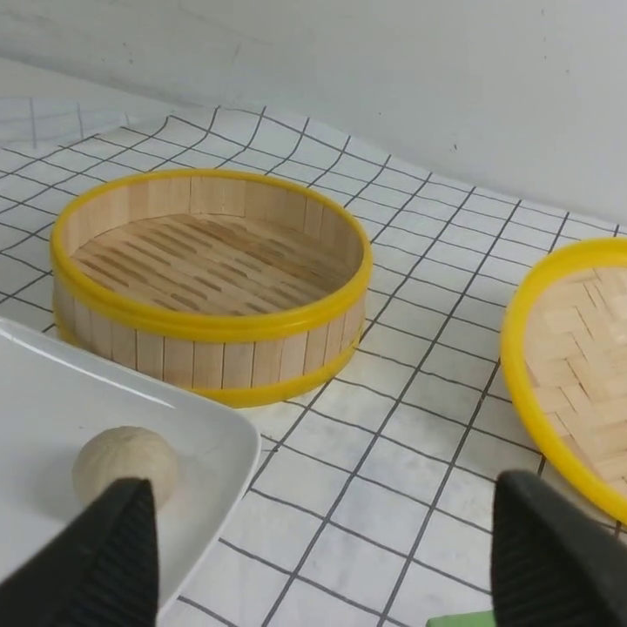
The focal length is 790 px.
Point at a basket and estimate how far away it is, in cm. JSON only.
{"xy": [211, 259], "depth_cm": 59.7}
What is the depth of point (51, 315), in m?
0.561
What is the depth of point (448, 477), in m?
0.463
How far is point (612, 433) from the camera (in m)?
0.476
